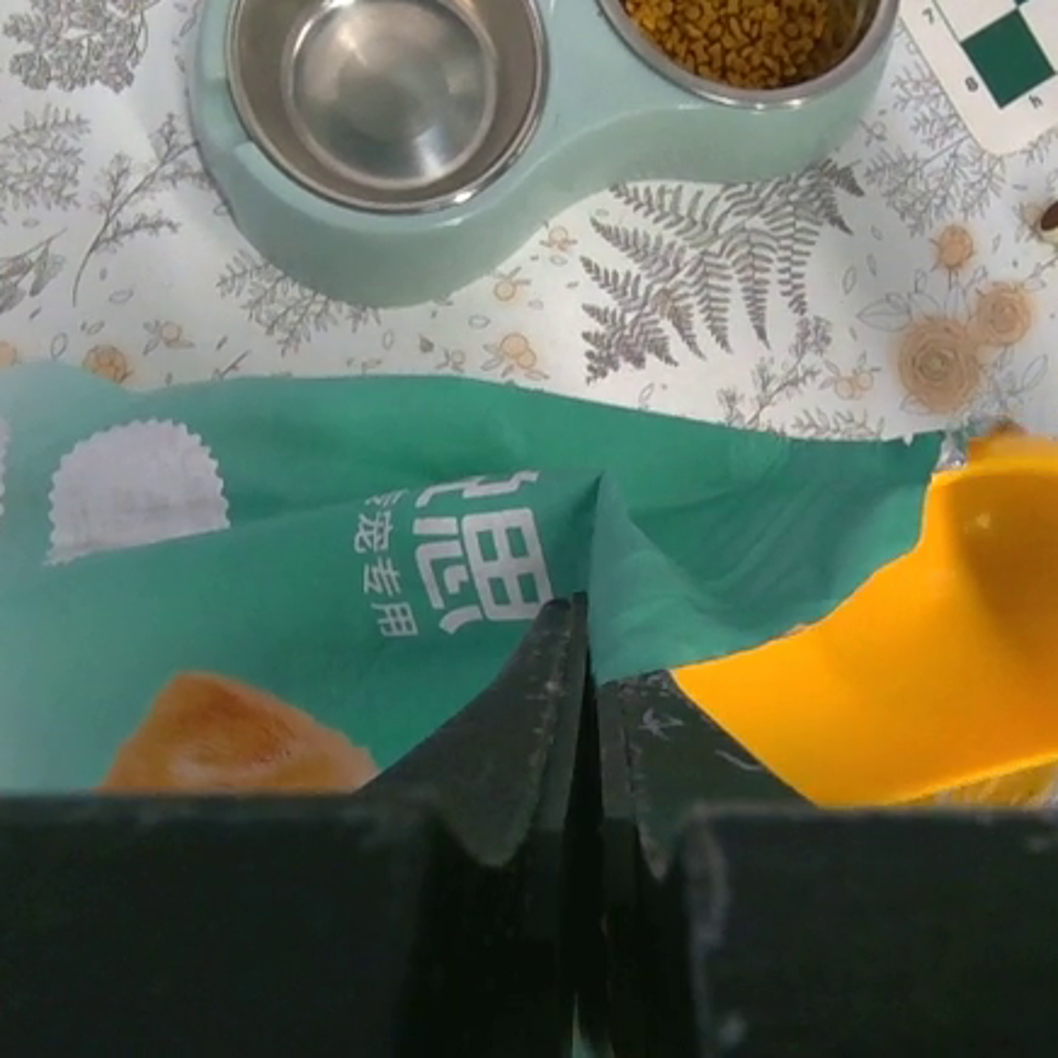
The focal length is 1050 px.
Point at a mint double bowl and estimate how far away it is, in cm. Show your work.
Position in the image: (544, 173)
Endpoints: (190, 99), (872, 99)
Span in the image = 872 - 190 = 682 px
Physical span ≈ 27.4 cm
Distance from the camera = focal length · physical span / span in the image = 1050 · 27.4 / 682 = 42.2 cm
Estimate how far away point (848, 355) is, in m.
0.474
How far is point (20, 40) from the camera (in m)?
0.416
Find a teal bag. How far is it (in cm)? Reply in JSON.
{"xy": [302, 549], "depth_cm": 17.0}
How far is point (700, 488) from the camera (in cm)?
16.8
